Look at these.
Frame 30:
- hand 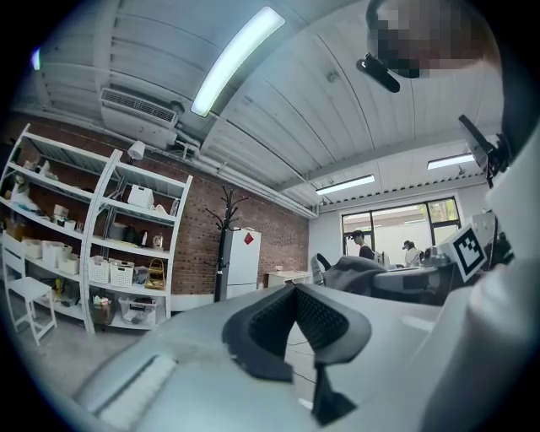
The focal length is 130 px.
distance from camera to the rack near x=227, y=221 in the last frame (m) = 1.0
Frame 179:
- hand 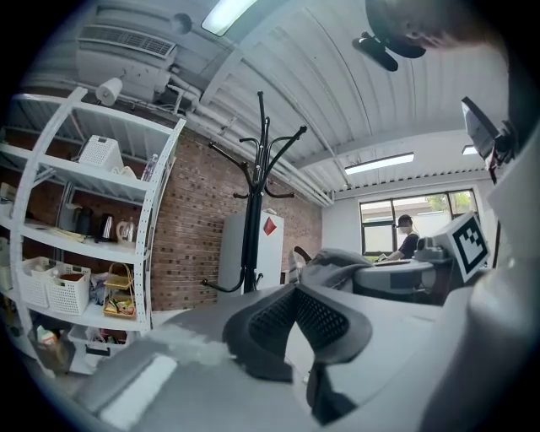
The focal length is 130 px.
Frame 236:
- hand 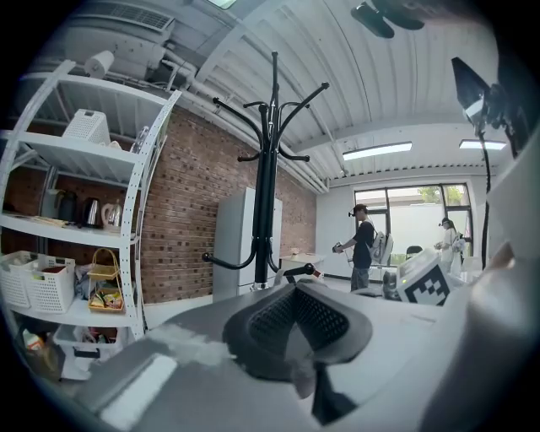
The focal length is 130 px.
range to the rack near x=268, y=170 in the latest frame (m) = 0.3
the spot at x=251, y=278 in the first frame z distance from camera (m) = 1.8
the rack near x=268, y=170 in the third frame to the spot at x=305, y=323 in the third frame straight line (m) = 0.3
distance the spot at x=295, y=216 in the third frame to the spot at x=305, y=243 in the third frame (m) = 0.8
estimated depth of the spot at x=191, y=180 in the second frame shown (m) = 1.3
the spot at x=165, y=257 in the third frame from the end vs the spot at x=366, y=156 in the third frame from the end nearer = spot at x=165, y=257 in the third frame from the end
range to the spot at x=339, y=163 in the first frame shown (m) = 2.0
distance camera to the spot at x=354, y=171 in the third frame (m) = 2.7
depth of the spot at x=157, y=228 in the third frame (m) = 0.9
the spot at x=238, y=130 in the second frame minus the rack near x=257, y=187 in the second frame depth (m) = 0.9
